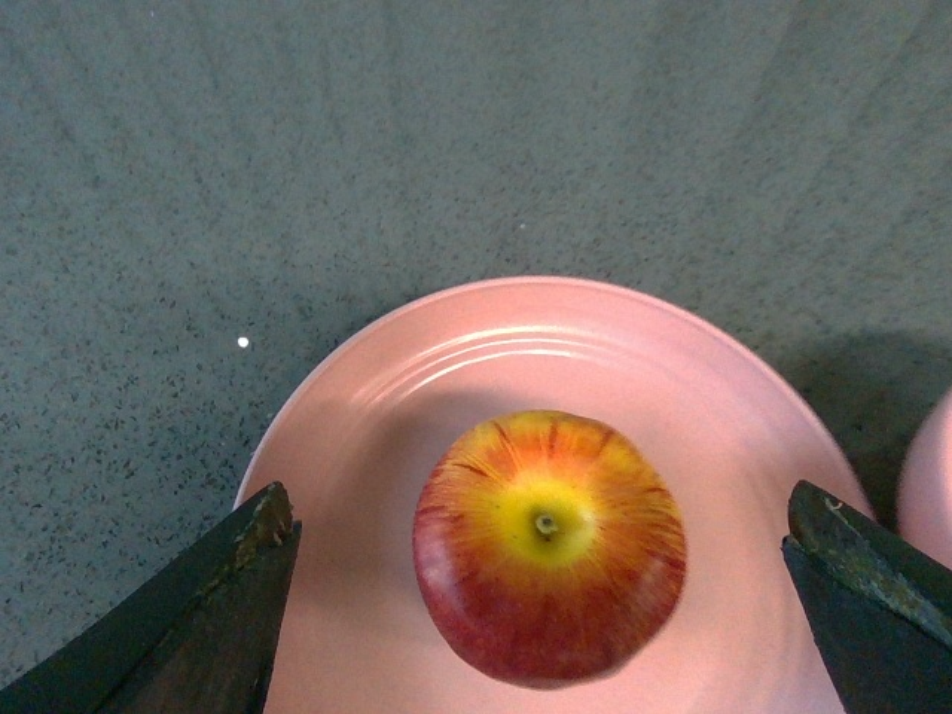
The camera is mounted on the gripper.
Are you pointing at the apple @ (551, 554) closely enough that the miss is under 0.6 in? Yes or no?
no

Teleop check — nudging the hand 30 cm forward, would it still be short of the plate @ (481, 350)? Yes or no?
no

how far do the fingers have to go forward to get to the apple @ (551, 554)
approx. 1.8 cm

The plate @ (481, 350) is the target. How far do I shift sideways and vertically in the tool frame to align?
0.6 cm to the left; 4.0 cm down

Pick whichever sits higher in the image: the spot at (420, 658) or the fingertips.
the fingertips

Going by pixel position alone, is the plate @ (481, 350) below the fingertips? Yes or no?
no

